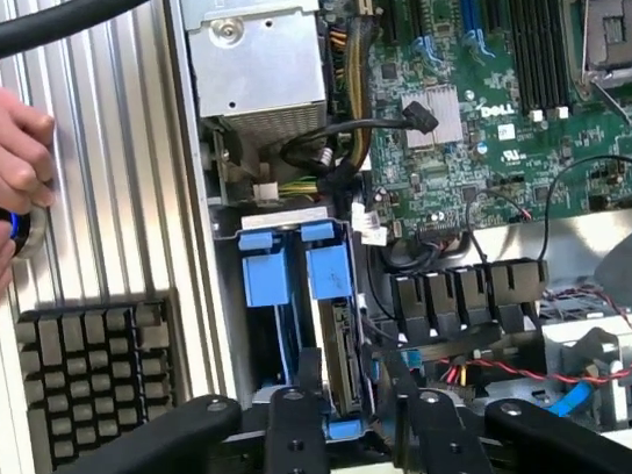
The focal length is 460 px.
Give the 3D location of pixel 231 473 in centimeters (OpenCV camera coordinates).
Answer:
(-1.8, 5.2, 9.9)

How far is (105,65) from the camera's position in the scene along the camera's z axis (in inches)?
15.40

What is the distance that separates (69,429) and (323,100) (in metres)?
0.34

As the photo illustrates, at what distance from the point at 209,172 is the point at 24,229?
243 mm

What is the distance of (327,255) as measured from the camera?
0.773 ft

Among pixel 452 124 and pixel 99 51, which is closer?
pixel 452 124

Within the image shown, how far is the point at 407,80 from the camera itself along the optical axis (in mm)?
368

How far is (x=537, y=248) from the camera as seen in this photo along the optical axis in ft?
1.26

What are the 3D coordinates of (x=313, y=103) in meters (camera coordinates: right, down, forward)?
(-0.001, -0.066, 0.225)

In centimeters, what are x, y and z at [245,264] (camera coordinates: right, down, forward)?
(-3.6, 1.4, 23.4)

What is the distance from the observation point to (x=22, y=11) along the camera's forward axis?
0.39 m

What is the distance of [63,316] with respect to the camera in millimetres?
374

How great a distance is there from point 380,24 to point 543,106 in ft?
0.47

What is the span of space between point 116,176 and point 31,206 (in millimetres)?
73

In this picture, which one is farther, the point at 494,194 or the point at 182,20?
the point at 494,194

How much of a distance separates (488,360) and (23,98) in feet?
1.40

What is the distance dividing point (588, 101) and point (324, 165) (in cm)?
22.1

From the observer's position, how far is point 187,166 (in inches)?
15.44

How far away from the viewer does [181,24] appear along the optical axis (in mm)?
218

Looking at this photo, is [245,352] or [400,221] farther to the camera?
[400,221]

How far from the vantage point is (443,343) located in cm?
21.0

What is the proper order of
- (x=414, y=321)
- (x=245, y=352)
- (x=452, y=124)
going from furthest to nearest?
(x=452, y=124) → (x=414, y=321) → (x=245, y=352)

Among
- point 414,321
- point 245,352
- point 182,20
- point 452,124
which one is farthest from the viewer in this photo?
point 452,124
